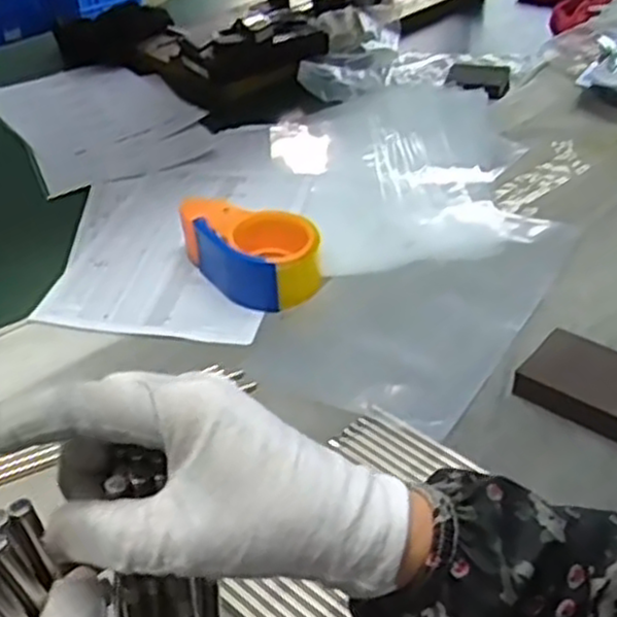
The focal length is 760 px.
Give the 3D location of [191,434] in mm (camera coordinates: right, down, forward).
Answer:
(-37, 40, 243)

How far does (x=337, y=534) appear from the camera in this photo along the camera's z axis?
0.813 ft

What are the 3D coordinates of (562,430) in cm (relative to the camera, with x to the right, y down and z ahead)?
(19.4, 9.3, 57.1)

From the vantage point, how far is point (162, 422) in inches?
9.60

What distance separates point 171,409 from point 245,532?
0.149 feet

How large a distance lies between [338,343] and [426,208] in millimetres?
249

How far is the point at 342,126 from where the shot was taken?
39.22 inches

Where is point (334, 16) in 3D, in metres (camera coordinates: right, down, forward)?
(0.044, -0.478, 1.304)

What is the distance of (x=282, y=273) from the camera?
73.0cm

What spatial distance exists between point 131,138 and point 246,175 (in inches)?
7.97

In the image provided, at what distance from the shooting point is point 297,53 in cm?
113.7

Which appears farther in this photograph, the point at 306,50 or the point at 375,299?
the point at 306,50

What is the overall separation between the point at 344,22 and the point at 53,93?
1.577 ft

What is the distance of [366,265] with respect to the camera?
0.77m

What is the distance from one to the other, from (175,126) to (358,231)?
14.05 inches

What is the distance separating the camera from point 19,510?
0.25 meters

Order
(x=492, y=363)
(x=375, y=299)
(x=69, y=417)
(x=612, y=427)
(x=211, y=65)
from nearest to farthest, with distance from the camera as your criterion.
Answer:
(x=69, y=417)
(x=612, y=427)
(x=492, y=363)
(x=375, y=299)
(x=211, y=65)

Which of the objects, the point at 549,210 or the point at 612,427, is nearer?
the point at 612,427

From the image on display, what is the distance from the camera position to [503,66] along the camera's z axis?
1.15 meters

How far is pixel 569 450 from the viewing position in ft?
1.81

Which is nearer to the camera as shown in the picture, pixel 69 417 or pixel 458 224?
pixel 69 417

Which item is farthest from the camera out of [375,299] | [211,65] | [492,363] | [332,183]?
[211,65]

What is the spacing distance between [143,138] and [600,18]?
78.0cm
